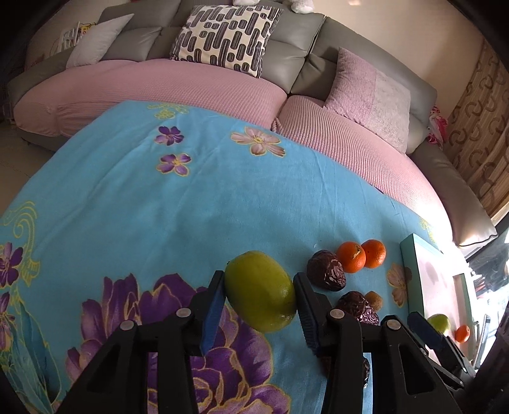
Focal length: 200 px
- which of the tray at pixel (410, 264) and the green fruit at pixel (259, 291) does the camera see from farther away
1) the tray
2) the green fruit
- 1) the tray
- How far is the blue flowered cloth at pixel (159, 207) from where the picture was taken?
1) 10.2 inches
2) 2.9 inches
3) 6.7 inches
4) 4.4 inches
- 3) 6.7 inches
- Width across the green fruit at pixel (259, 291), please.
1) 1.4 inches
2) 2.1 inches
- 1) 1.4 inches
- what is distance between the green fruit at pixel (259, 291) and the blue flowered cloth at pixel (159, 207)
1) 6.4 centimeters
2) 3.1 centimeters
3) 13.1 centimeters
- 3) 13.1 centimeters
